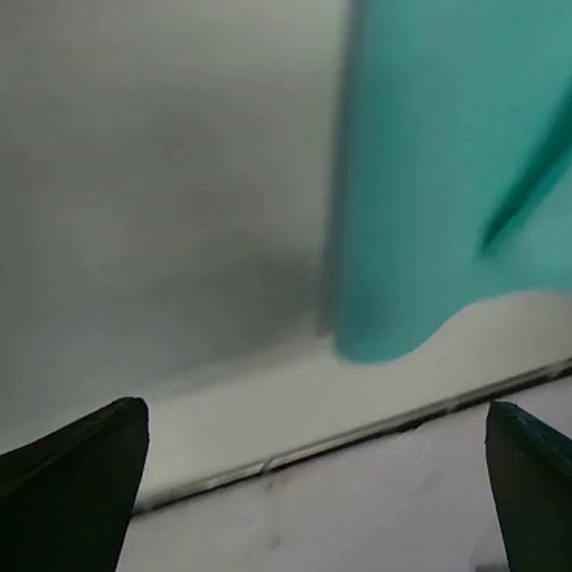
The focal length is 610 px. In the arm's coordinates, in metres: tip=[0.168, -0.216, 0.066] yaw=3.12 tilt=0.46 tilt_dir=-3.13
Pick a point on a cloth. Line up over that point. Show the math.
Cloth: at (555, 129)
Spot straight below the gripper: (237, 274)
Gap right in the image ≈ 0.107 m
Gap up in the image ≈ 0.022 m
Image right, in the arm's axes = (cos(yaw), sin(yaw)) = (cos(3.12), sin(3.12)) = (-1.000, 0.022)
Image up, in the arm's axes = (-sin(yaw), cos(yaw)) = (-0.022, -1.000)
Move = gap right * image right + gap up * image up = 0.107 * (-1.000, 0.022) + 0.022 * (-0.022, -1.000) = (-0.107, -0.020) m
Target = tip + move = (0.168, -0.216) + (-0.107, -0.020) = (0.061, -0.236) m
Distance to move = sqrt((-0.107)^2 + (-0.020)^2) = 0.109 m
Lined up before moving (within 0.02 m)? 0.109 >= 0.02, so no
